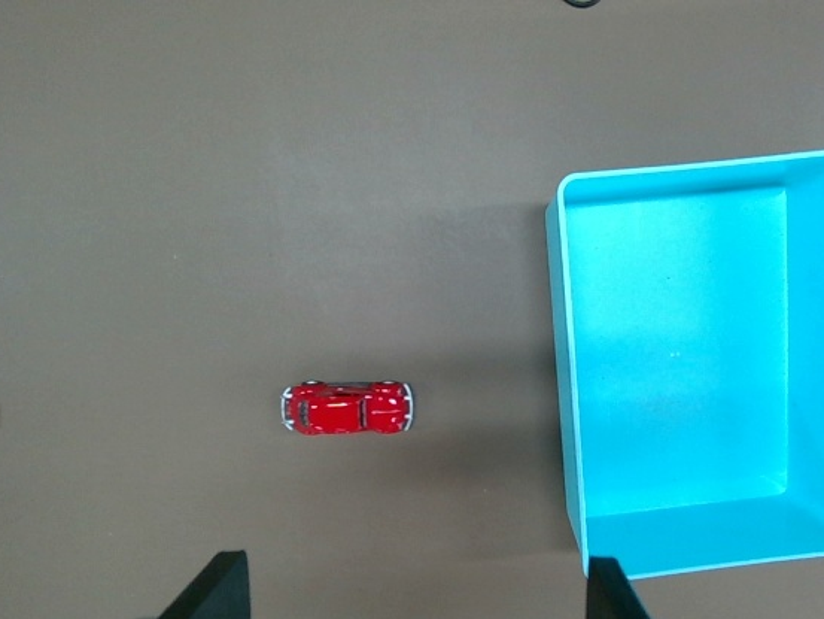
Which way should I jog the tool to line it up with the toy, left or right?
left
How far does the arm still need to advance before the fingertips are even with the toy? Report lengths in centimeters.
33.0
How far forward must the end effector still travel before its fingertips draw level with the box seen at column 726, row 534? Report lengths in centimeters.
32.4
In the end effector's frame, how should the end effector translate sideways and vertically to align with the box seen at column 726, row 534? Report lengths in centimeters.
24.7 to the right / 13.2 down
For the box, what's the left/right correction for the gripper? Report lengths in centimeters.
24.7 to the right
